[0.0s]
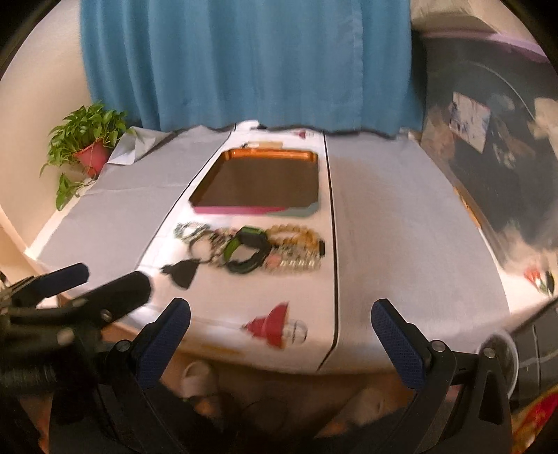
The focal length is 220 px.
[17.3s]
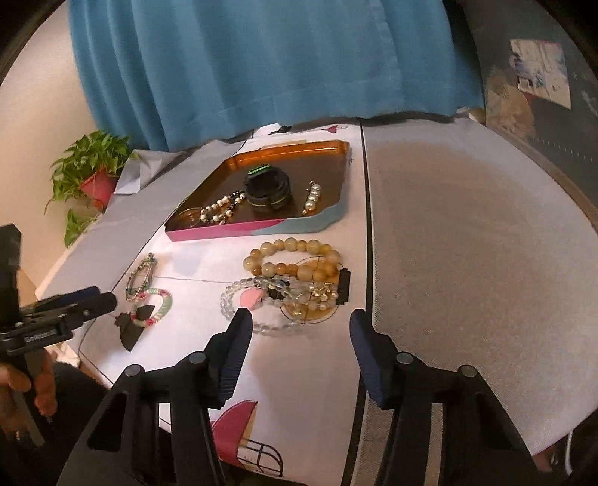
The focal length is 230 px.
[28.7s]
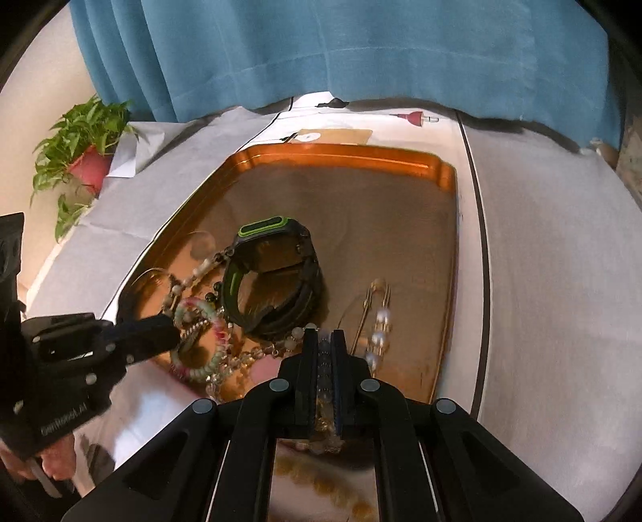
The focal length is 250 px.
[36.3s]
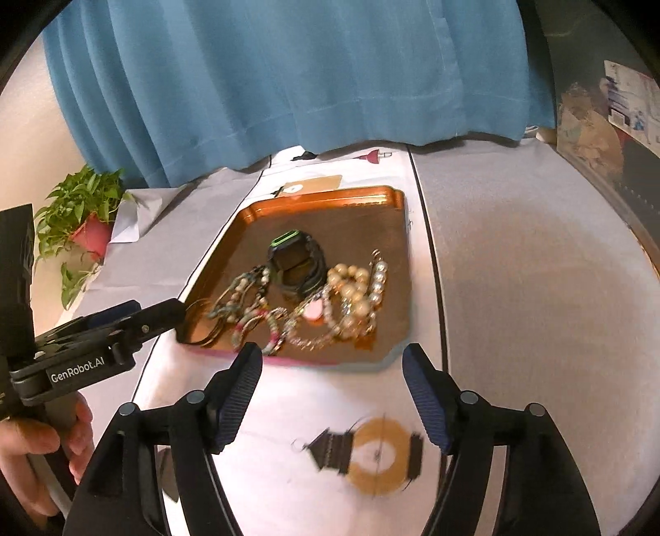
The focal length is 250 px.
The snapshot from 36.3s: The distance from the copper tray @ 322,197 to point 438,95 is 27.2 cm.
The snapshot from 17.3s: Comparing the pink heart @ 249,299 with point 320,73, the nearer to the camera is the pink heart @ 249,299.
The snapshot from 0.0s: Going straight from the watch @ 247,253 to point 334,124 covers 49.9 cm.
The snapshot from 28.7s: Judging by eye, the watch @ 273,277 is 16.8 cm from the camera.
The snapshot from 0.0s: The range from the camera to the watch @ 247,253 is 31.8 cm.
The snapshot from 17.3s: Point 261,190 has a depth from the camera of 27.1 cm.
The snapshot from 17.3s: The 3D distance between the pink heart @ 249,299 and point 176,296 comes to 8.5 cm.
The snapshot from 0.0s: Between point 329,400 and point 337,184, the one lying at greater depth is point 329,400.
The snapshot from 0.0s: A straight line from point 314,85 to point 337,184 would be 35.5 cm long.
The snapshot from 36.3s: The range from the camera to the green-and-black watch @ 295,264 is 25.4 cm.
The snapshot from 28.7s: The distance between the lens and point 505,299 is 12.3 cm.
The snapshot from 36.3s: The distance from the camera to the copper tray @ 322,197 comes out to 36.0 cm.
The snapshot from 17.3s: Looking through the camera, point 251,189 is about 27.5 cm away.
